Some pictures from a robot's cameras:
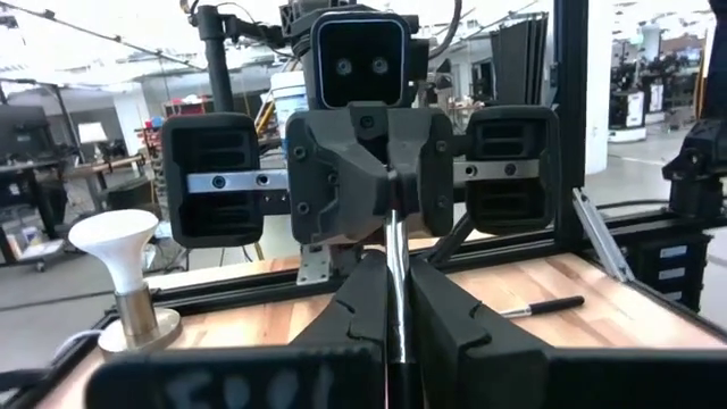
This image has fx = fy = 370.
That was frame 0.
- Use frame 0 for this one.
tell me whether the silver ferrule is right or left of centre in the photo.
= left
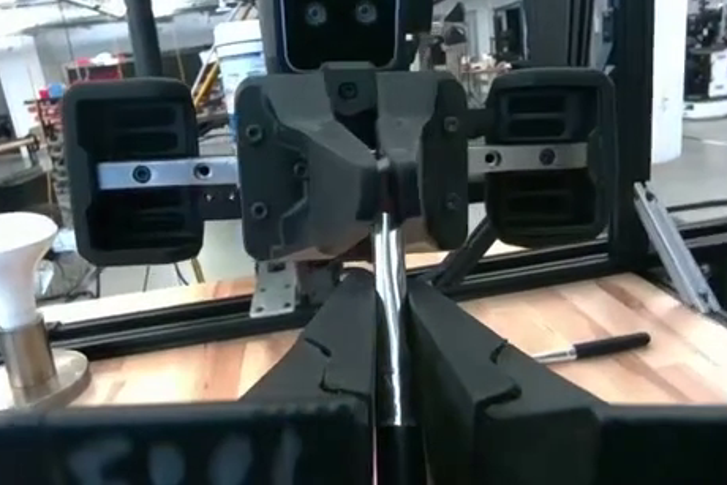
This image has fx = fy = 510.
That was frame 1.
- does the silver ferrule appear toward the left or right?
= left
